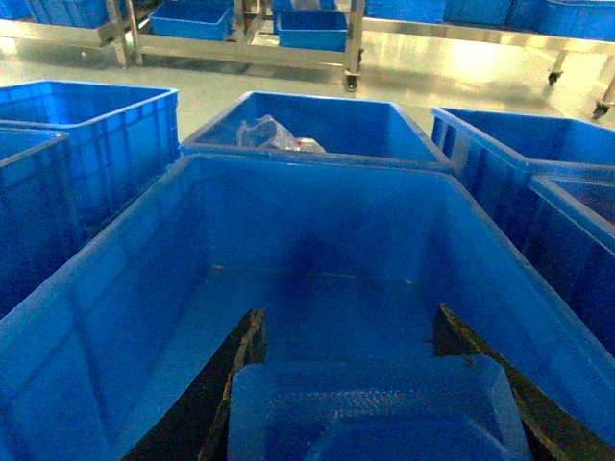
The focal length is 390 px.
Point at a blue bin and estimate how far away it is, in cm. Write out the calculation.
Position in the image: (357, 410)
Edge pixels: (231, 408), (516, 408)
Size in pixels = 516 - 231 = 285 px
Real size ≈ 4.6 cm
Distance from the camera = focal length × real size / size in pixels = 390 × 4.6 / 285 = 6.3 cm
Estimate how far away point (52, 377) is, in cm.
21.9
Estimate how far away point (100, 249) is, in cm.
26.6
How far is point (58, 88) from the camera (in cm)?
87.6
